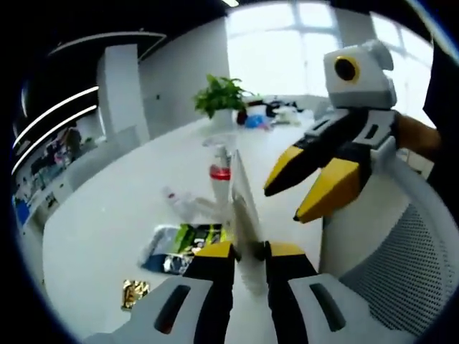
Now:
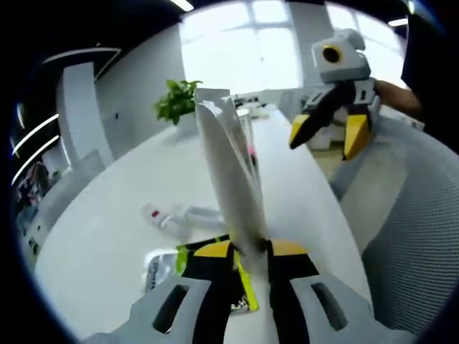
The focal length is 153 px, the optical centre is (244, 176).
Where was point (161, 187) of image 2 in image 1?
[183, 174]
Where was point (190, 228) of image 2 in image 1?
[194, 212]
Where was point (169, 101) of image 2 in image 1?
[207, 95]
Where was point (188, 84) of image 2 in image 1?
[227, 81]
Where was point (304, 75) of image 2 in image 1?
hidden
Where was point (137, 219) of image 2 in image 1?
[157, 197]
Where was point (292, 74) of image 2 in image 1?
hidden
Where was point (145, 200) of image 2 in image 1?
[167, 182]
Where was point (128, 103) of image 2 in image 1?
[170, 87]
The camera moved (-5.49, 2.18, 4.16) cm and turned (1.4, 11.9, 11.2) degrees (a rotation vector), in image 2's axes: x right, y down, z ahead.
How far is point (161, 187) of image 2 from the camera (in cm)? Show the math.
Match in image 1: (183, 174)
Lens distortion: too large to triangulate
Depth by eye ~ 36.7 cm
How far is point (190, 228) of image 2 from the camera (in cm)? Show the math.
Match in image 1: (194, 212)
Lens distortion: too large to triangulate
Depth by eye ~ 21.8 cm
